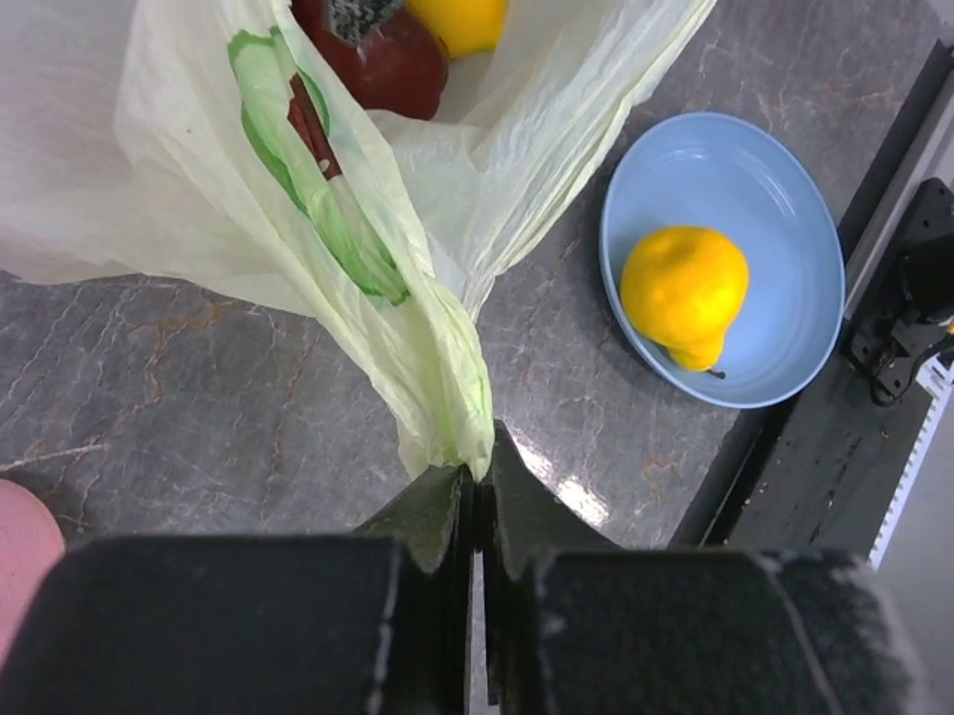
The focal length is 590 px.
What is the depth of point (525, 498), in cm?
9.5
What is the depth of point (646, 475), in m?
0.371
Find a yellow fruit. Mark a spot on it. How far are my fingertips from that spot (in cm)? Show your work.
Where the fingertips would meet: at (479, 432), depth: about 14.9 cm
Yellow fruit: at (683, 283), depth: about 31.7 cm
Forward = object depth - fingertip depth = 31.7 - 14.9 = 16.8 cm
Right of the fingertips: about 10.9 cm
Down from the fingertips: about -6.0 cm
Straight-line distance = sqrt(forward^2 + right^2 + down^2) = sqrt(16.8^2 + 10.9^2 + (-6.0)^2) = 20.9 cm
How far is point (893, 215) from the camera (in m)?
0.483
